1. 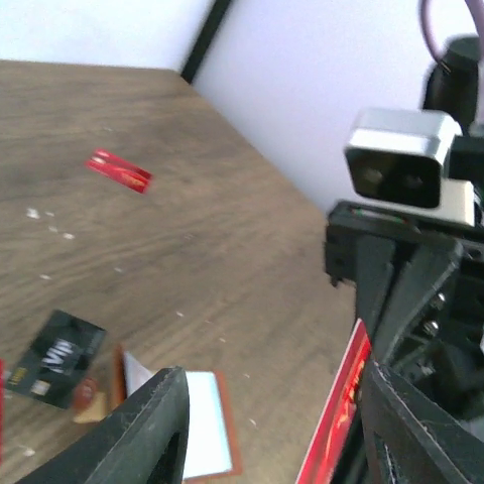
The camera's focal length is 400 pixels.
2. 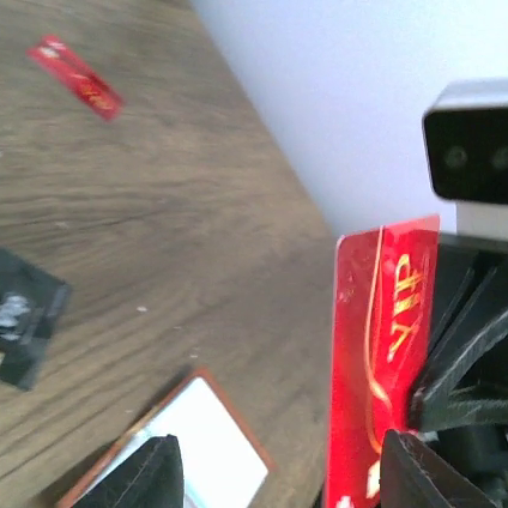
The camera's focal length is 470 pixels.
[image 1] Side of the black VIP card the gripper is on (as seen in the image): right
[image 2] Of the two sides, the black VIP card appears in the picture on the left.
